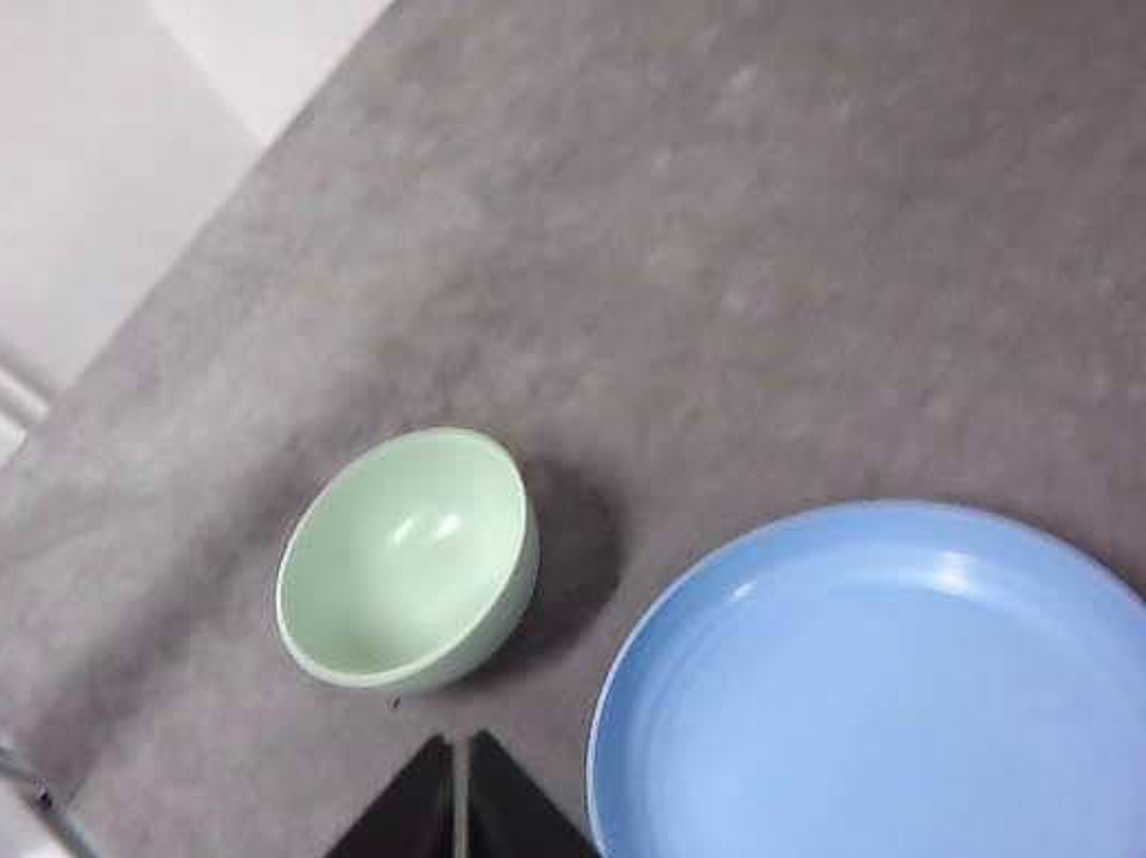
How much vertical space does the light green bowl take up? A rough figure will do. Approximately 2 inches.
